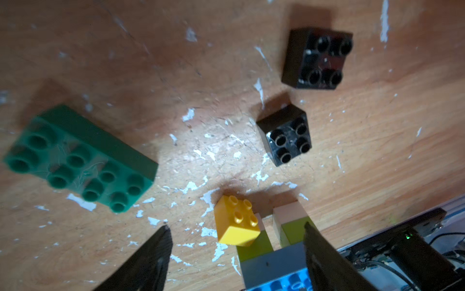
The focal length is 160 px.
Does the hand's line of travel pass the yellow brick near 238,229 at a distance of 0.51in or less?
no

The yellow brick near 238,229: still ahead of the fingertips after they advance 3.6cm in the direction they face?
no

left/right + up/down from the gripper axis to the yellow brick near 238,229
right: 0.1in and down: 1.2in

